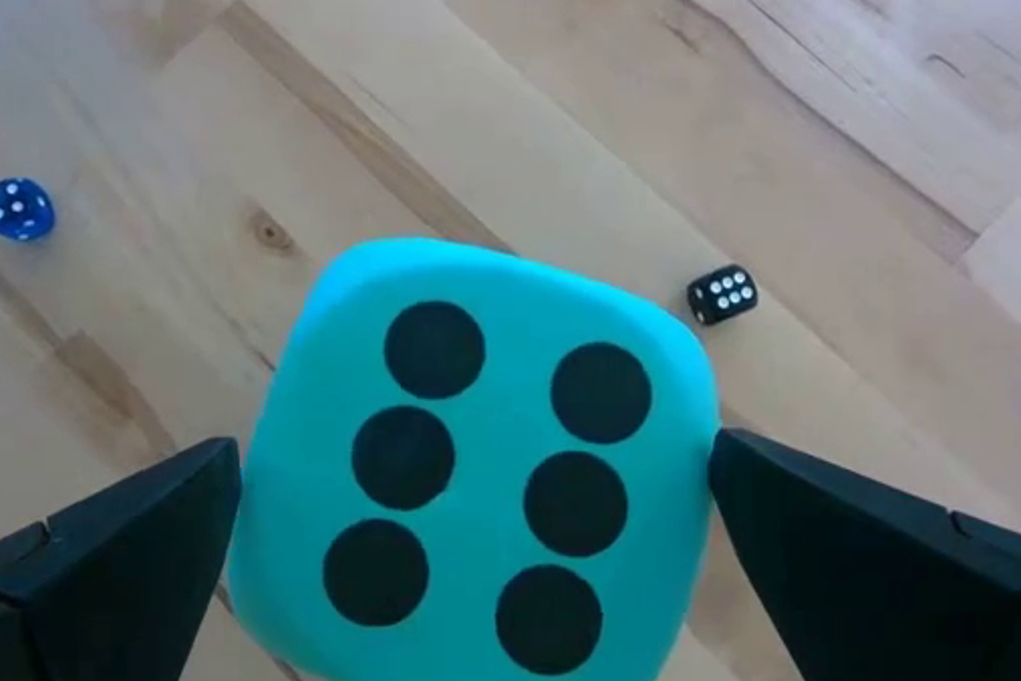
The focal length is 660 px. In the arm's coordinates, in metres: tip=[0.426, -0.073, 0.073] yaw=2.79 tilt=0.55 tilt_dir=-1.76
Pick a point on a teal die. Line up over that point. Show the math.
Teal die: at (474, 484)
Where the gripper would land: (493, 471)
Gap right in the image: about -0.003 m
Gap up in the image: about -0.002 m
Image right, in the arm's axes = (cos(yaw), sin(yaw)) = (cos(2.79), sin(2.79)) = (-0.939, 0.344)
Image up, in the arm's axes = (-sin(yaw), cos(yaw)) = (-0.344, -0.939)
Move = gap right * image right + gap up * image up = -0.003 * (-0.939, 0.344) + (-0.002) * (-0.344, -0.939) = (0.004, 0.001) m
Target = tip + move = (0.426, -0.073) + (0.004, 0.001) = (0.430, -0.072) m
Distance to move = sqrt(0.004^2 + 0.001^2) = 0.004 m
Lined up before the move (within 0.02 m)? 0.004 < 0.02, so yes
